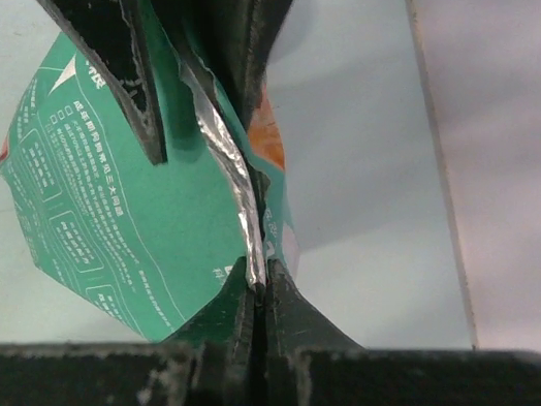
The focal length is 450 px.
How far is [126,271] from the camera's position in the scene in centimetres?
18.7

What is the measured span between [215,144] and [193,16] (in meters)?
0.037

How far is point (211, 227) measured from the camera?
0.494 ft

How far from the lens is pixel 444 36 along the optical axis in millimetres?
608

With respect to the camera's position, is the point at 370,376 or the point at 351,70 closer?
the point at 370,376

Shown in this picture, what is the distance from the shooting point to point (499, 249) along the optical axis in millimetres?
617

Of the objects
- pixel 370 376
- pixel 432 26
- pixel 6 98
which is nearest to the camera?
pixel 370 376

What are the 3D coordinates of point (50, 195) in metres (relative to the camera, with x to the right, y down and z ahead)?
(-0.103, -0.003, 0.206)

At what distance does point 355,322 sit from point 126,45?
0.528 meters

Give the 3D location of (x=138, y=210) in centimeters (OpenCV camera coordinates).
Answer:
(-5.0, 0.3, 16.8)

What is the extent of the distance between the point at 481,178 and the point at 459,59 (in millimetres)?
162

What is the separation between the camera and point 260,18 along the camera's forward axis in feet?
0.331

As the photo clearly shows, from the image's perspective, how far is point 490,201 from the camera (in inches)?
23.99

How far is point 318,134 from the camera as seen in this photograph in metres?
0.549

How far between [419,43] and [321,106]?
0.649 feet

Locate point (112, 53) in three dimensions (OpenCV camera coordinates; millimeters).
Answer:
(-33, -31, 92)

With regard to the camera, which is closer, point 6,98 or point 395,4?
point 6,98

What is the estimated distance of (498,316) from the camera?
0.643 meters

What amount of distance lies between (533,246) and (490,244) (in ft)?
0.195

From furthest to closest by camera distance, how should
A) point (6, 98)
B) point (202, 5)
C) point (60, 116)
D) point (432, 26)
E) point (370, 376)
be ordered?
point (432, 26), point (6, 98), point (60, 116), point (202, 5), point (370, 376)

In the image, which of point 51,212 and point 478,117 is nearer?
point 51,212

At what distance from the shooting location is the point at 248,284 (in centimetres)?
11.7

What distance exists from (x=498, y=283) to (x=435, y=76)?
306 millimetres
